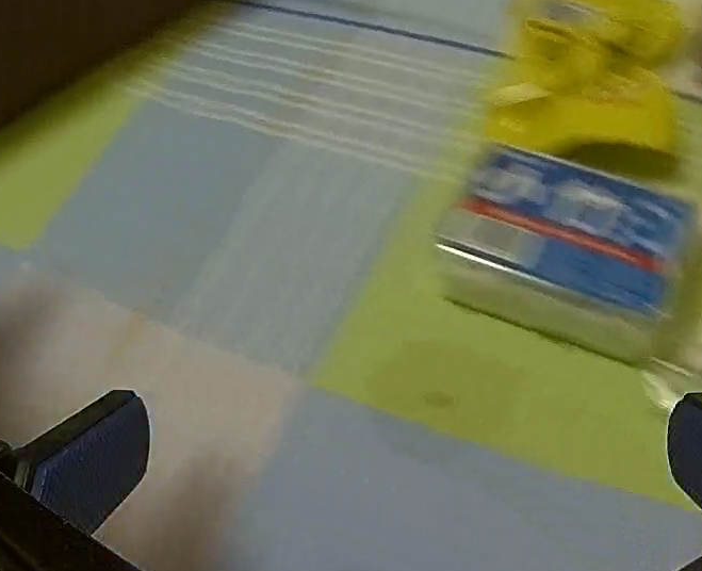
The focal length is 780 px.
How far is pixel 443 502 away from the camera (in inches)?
9.73

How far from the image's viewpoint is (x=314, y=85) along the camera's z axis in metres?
0.353

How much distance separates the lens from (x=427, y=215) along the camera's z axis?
12.04 inches

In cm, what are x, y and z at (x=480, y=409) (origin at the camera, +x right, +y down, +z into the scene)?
(4.3, 4.2, 26.2)

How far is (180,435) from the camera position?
27.4cm

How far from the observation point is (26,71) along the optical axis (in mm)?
361

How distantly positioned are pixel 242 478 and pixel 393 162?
14.1 centimetres

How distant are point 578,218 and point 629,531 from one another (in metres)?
0.104

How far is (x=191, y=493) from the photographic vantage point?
26.2 cm

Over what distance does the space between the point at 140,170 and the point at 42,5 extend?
9.7 centimetres

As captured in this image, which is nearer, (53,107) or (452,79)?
(452,79)

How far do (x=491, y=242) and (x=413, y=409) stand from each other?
6.2 centimetres

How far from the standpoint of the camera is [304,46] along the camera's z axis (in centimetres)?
36.7

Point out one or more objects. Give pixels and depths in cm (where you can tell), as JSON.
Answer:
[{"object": "blue-labelled clear case", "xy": [567, 247]}, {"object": "yellow packet", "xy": [587, 83], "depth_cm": 30.6}]

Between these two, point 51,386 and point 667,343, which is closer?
point 667,343

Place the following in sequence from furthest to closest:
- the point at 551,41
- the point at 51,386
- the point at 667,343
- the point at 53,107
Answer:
1. the point at 53,107
2. the point at 551,41
3. the point at 51,386
4. the point at 667,343

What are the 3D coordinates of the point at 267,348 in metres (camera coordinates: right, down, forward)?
(-0.030, 0.023, 0.287)

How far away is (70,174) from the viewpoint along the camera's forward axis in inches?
13.73
